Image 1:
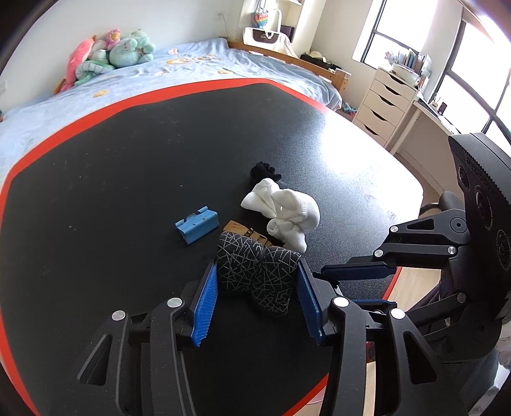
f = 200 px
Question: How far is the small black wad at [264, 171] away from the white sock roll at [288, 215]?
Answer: 6.4 cm

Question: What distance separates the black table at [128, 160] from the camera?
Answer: 18.9 cm

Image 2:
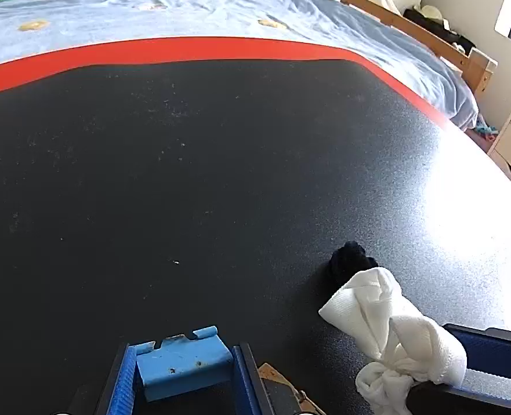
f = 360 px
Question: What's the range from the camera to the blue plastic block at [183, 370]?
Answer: 10.3 cm

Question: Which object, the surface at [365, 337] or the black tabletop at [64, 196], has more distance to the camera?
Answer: the black tabletop at [64, 196]

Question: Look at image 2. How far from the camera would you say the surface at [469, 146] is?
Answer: 37.0 cm

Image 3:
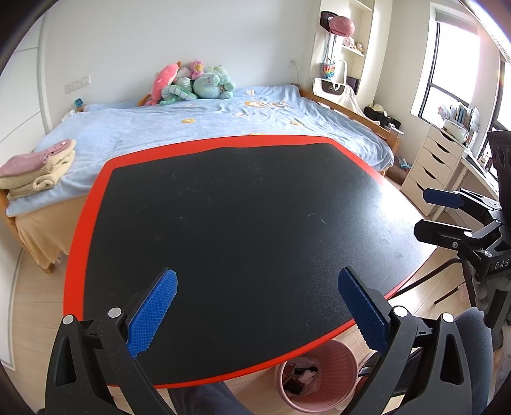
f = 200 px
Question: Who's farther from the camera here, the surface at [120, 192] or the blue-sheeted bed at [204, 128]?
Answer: the blue-sheeted bed at [204, 128]

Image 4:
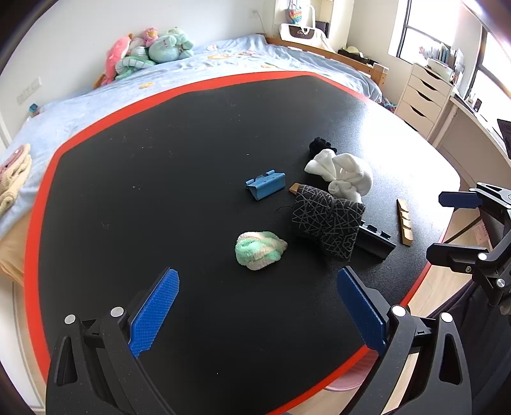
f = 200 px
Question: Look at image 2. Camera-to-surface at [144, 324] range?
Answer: 13.8 cm

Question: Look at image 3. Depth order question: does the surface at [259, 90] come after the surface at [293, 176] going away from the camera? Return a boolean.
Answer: true

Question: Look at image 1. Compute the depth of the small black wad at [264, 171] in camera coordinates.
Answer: 18.6 cm

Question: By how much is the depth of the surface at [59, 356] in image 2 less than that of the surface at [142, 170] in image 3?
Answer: 26.0 cm

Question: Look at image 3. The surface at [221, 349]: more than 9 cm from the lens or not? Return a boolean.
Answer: true

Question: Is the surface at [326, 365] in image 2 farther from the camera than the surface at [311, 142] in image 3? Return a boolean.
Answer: false

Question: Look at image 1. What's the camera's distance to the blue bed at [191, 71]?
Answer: 64.3 cm

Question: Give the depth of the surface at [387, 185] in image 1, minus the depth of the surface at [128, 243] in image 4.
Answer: 11.7 cm

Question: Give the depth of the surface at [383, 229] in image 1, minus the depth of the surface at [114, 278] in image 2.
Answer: 5.1 cm

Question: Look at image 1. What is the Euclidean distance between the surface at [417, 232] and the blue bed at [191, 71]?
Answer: 92.6 cm

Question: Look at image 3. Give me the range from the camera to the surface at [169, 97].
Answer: 105.1 cm

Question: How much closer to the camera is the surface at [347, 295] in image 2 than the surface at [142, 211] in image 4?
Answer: 2.4 cm

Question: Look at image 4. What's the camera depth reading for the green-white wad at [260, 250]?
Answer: 12.8 cm

